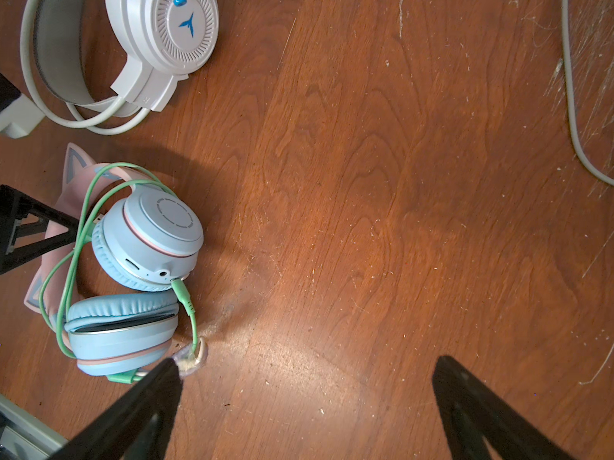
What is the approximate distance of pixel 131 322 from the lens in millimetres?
209

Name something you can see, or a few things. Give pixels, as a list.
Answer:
- green cable (183, 295)

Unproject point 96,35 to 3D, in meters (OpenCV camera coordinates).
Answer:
(-0.251, -0.218, 0.303)

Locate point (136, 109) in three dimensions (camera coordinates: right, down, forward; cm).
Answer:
(-17.7, -11.8, 26.5)

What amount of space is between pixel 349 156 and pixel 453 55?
12.7 centimetres

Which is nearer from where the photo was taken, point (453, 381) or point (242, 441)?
point (453, 381)

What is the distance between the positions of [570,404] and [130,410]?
0.31 metres

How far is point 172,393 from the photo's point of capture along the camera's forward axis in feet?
0.29

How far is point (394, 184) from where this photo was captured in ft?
0.79

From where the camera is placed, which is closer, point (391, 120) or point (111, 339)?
point (111, 339)

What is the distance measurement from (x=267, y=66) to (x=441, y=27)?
170 millimetres

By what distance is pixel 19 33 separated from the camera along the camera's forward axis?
0.32m

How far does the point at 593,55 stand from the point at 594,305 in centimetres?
19.5

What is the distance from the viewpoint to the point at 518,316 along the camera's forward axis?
8.70 inches

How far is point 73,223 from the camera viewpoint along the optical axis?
0.27 meters

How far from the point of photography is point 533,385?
0.22 metres

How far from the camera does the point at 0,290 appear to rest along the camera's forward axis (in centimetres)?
31.8

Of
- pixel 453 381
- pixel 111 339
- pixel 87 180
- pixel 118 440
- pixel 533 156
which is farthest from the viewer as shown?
pixel 87 180
